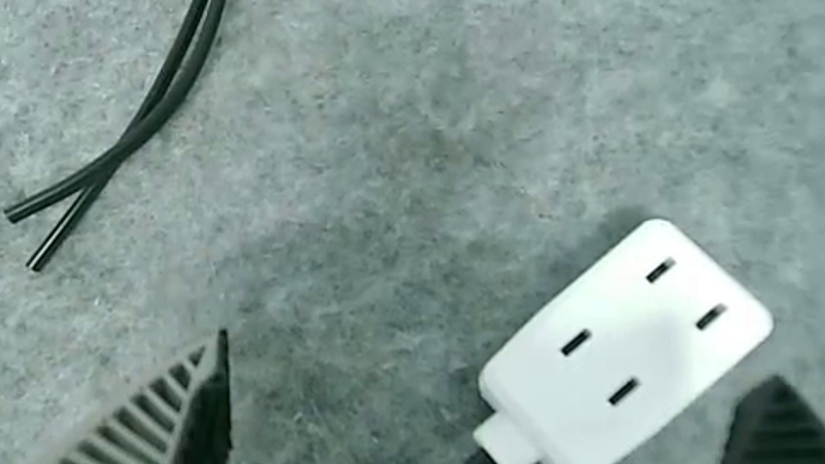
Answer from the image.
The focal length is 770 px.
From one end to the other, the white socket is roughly 4.9 cm.
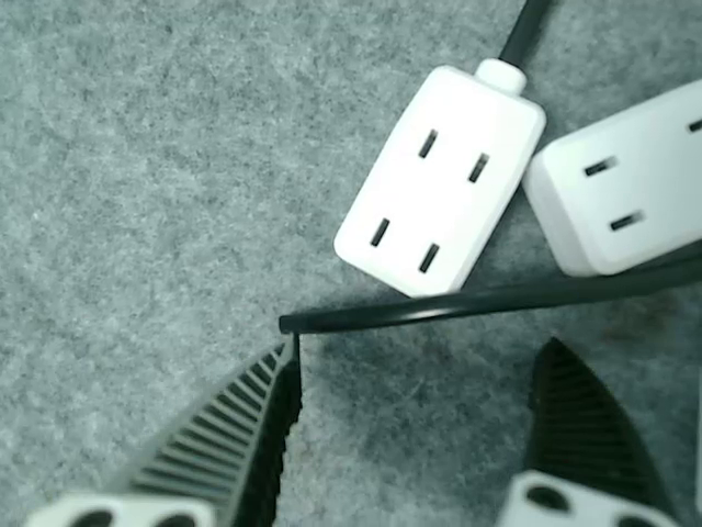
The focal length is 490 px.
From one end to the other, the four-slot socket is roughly 5.6 cm.
